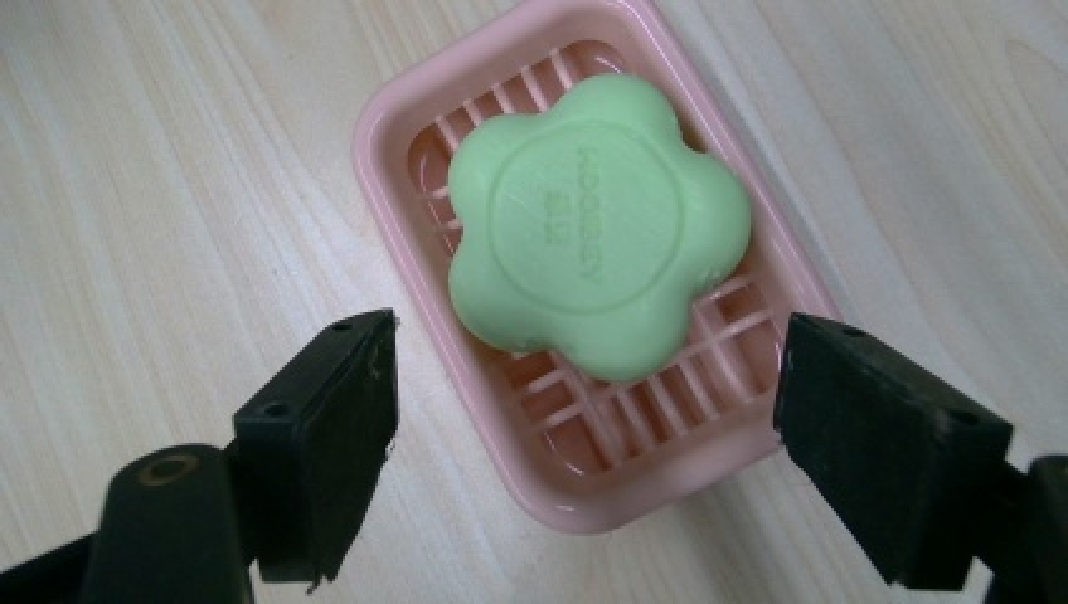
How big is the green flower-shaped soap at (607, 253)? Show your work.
Real size ≈ 6.0 cm
Endpoints: (480, 126), (683, 329)
Size in pixels = √((683 - 480)² + (329 - 126)²) = 287 px
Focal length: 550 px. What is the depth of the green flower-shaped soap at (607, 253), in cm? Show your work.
Distance from the camera = focal length · real size / size in pixels = 550 · 6.0 / 287 = 11.5 cm
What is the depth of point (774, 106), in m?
0.153
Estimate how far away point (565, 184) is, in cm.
10.9
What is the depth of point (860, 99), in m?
0.149
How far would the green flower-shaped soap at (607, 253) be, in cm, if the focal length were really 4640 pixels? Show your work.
Distance from the camera = focal length · real size / size in pixels = 4640 · 6.0 / 287 = 97.0 cm
